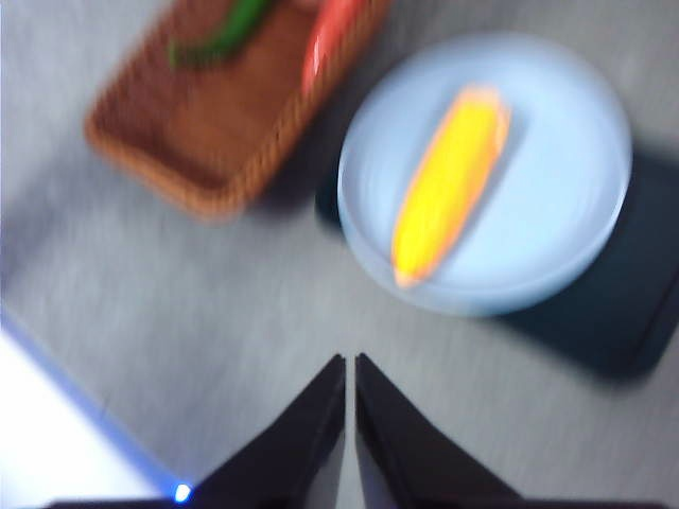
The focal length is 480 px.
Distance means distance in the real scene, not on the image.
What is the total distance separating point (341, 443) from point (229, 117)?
0.401 m

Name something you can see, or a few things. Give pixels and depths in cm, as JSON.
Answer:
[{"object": "plate", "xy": [553, 213], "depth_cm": 34.3}]

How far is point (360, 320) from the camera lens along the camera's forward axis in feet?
1.180

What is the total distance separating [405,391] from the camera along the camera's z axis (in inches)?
13.14

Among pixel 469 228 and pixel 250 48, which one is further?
pixel 250 48

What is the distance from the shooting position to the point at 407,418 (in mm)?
86

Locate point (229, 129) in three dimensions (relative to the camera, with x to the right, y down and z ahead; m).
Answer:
(-0.110, -0.115, 0.447)

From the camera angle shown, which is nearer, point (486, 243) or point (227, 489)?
point (227, 489)

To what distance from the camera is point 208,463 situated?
353mm

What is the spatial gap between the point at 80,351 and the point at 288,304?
0.642 feet

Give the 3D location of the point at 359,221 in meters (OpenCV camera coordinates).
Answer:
(0.008, -0.024, 0.363)

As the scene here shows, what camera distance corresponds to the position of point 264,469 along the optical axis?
0.235ft

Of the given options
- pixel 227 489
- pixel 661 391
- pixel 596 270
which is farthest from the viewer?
pixel 596 270

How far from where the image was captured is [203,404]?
369mm

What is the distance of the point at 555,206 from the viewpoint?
0.345 metres

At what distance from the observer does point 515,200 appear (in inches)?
14.00

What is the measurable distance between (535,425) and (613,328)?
3.19 inches

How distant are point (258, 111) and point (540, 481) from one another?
37.0 centimetres
